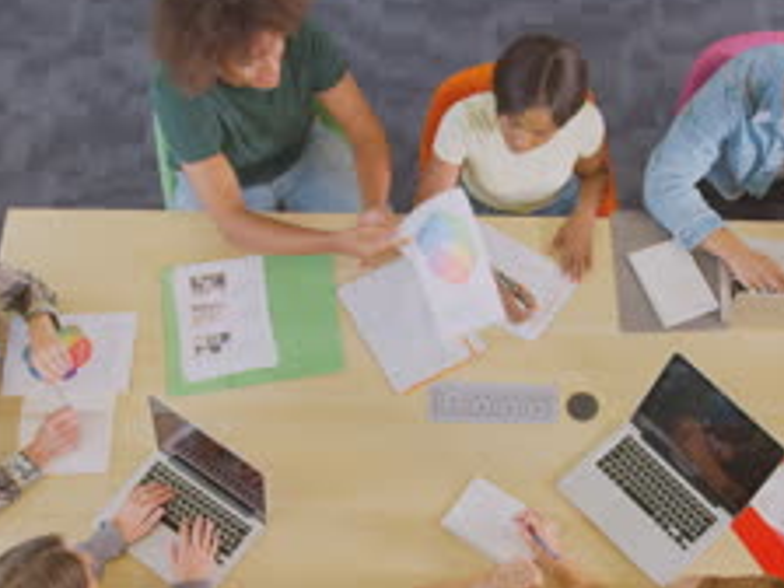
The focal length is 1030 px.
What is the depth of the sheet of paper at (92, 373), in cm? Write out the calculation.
Opposite edges: (4, 352), (133, 352)
Real span ~ 26.3 cm
Span in pixels = 133 - 4 = 129 px
Distance from the camera = focal length * real span / span in pixels = 1030 * 26.3 / 129 = 210.0 cm
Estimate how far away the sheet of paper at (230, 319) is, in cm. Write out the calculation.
Opposite edges: (213, 260), (230, 376)
Real span ~ 24.4 cm
Span in pixels = sqrt((230 - 213)**2 + (376 - 260)**2) = 117 px
Distance from the camera = focal length * real span / span in pixels = 1030 * 24.4 / 117 = 214.8 cm
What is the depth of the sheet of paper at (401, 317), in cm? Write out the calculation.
Opposite edges: (375, 267), (441, 374)
Real span ~ 26.0 cm
Span in pixels = sqrt((441 - 375)**2 + (374 - 267)**2) = 126 px
Distance from the camera = focal length * real span / span in pixels = 1030 * 26.0 / 126 = 212.5 cm
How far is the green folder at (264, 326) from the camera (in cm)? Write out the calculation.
Opposite edges: (165, 325), (340, 326)
Real span ~ 36.6 cm
Span in pixels = sqrt((340 - 165)**2 + (326 - 325)**2) = 175 px
Distance from the camera = focal length * real span / span in pixels = 1030 * 36.6 / 175 = 215.4 cm
